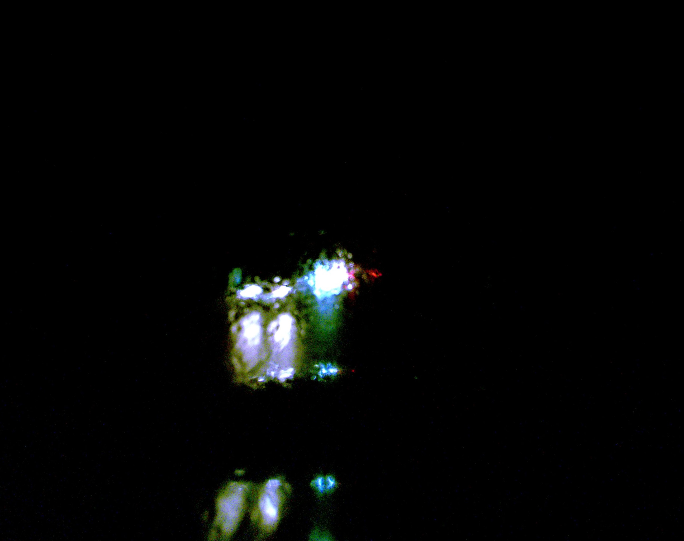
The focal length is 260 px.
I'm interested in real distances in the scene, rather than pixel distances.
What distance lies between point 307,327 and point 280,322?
5.18m

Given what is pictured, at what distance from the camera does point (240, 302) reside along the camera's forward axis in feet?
41.4

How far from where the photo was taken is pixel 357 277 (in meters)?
25.4

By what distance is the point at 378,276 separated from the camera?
50.7 metres

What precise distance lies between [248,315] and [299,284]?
2.62m

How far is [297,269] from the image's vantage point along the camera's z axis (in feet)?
39.2

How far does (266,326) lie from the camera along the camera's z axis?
11551 millimetres

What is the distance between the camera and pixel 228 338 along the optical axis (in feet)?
19.1

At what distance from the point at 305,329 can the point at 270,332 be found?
17.8ft

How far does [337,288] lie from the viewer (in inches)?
989

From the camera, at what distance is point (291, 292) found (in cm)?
1207

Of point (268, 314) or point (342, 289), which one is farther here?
point (342, 289)

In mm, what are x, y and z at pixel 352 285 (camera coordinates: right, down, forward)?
(554, 1624, 25095)

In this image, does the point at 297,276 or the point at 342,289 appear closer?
the point at 297,276

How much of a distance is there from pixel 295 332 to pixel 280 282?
5.76 metres

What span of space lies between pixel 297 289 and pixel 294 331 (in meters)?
5.77

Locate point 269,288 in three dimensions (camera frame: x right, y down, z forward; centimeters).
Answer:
(-354, 88, 1177)

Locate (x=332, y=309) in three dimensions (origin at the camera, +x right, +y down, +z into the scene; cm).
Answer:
(-56, 157, 997)

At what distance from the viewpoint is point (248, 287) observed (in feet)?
38.3

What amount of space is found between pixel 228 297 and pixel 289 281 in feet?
45.4
